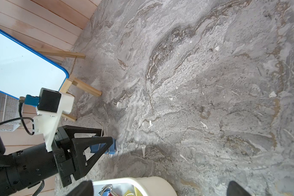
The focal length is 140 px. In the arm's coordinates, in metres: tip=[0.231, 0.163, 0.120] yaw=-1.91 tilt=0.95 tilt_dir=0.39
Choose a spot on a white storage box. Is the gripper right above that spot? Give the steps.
White storage box: pixel (162, 193)
Going straight down, the gripper lands at: (160, 188)
Offset right in the picture ≈ -0.062 m
Offset up in the picture ≈ -0.035 m
Picture right, in the arm's axes = (cos(yaw), sin(yaw)) = (cos(-1.91), sin(-1.91)) = (-0.333, -0.943)
Picture up, in the arm's axes = (-sin(yaw), cos(yaw)) = (0.943, -0.333)
Move = offset right × picture right + offset up × picture up = -0.062 × (-0.333, -0.943) + (-0.035) × (0.943, -0.333) = (-0.012, 0.070) m
Target = tip + move = (0.231, 0.163) + (-0.012, 0.070) = (0.219, 0.233) m
Distance to move = √((-0.012)² + 0.070²) = 0.071 m
Lined up (within 0.02 m)? 0.071 ≥ 0.02, so no
